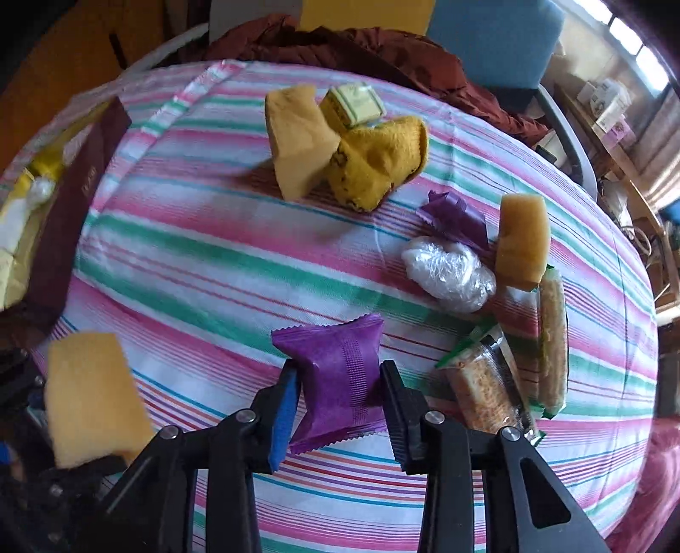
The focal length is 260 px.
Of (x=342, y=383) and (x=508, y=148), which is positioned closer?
(x=342, y=383)

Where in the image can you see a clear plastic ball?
(450, 272)

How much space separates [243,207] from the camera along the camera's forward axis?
0.179 meters

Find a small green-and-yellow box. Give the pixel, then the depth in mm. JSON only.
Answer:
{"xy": [352, 101], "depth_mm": 134}

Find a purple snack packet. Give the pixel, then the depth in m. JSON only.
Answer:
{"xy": [340, 374], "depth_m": 0.105}

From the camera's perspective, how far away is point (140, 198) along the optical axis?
6.79 inches

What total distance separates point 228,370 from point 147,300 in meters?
0.081

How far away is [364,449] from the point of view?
0.457 ft

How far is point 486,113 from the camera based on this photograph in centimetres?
29.3

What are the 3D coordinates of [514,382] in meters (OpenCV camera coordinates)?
(0.117, 0.056, 0.139)

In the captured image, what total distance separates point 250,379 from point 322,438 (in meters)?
0.063

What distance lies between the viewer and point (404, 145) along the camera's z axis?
0.477 feet

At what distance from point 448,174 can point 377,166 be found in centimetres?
10.1

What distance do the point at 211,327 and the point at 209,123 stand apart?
0.215 meters

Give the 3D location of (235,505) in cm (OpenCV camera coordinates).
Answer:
(-2.4, 4.8, 4.2)

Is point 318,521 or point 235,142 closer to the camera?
point 318,521

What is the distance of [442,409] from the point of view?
151mm

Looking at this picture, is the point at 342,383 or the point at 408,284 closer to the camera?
the point at 342,383

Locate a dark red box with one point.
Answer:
(72, 212)

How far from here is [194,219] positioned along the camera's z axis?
0.565 ft

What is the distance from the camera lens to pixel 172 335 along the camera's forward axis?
14.7 cm
